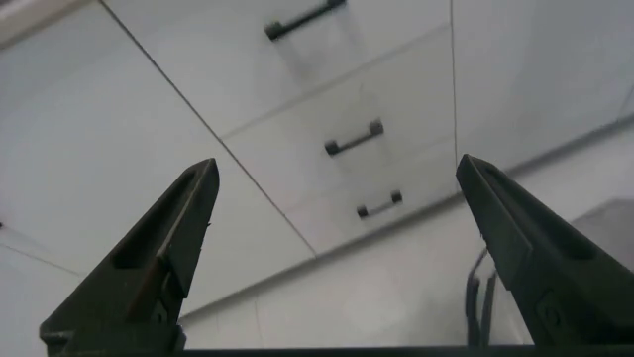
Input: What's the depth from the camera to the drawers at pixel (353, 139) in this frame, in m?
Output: The depth is 0.51m.
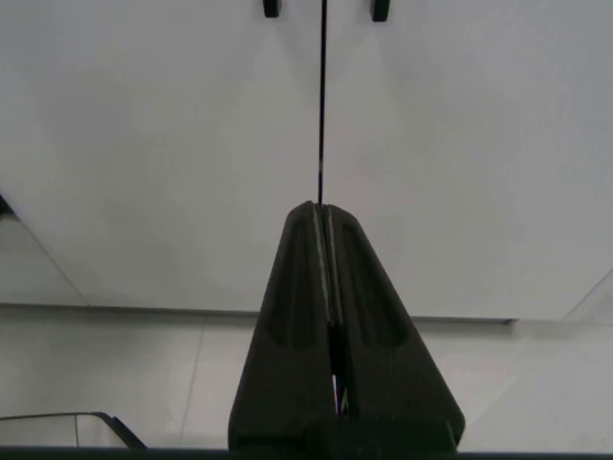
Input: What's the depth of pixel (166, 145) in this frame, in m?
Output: The depth is 0.40m.
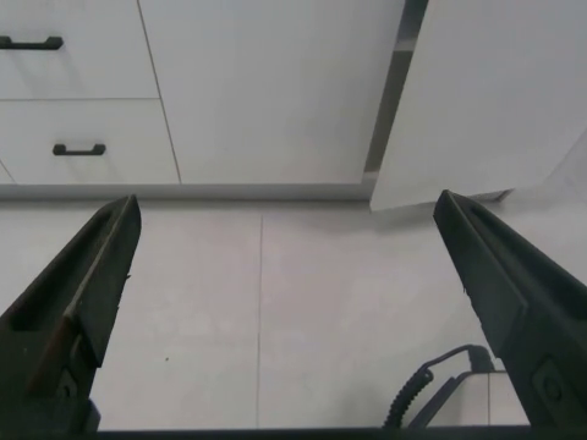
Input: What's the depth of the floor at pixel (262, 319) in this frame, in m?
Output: The depth is 0.74m.
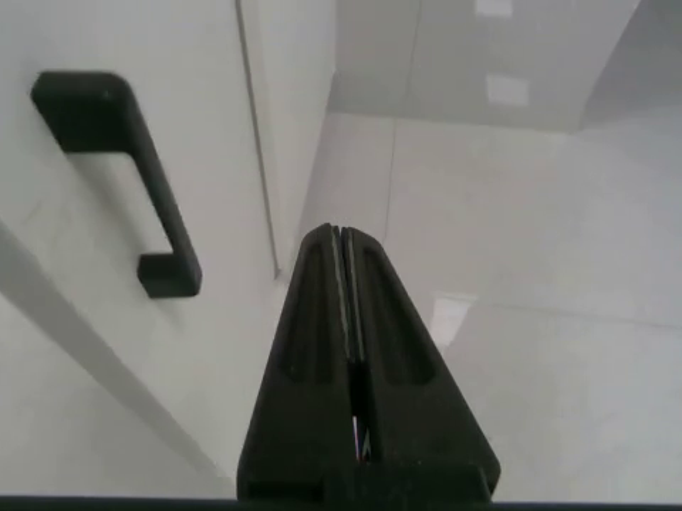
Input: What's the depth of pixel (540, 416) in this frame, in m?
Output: The depth is 0.73m.
